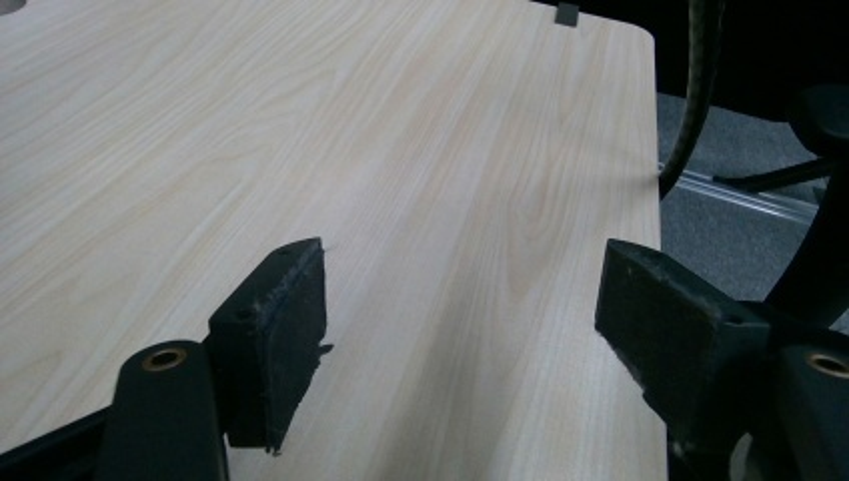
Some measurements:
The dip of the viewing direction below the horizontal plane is 50 degrees.
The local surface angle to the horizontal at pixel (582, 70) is 0 degrees.
